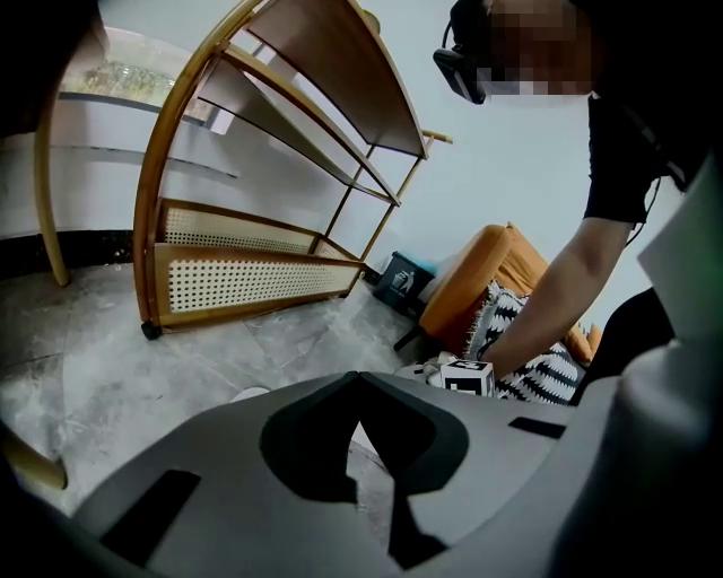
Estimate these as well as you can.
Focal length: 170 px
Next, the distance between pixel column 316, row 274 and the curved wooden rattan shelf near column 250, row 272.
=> Close to 20.2 centimetres.
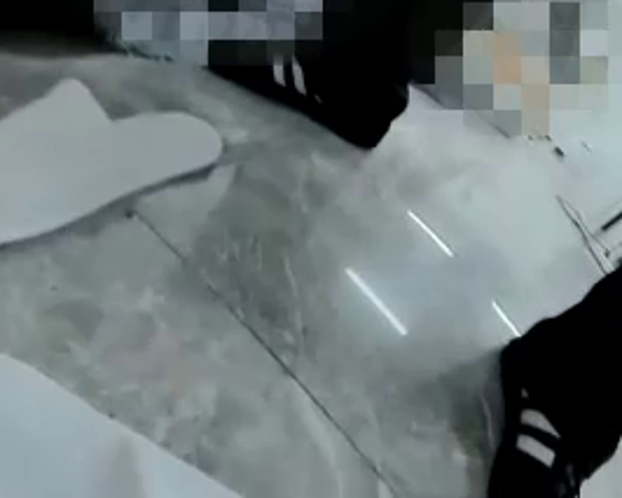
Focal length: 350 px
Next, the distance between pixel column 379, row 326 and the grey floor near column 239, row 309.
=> Close to 13.5 centimetres.
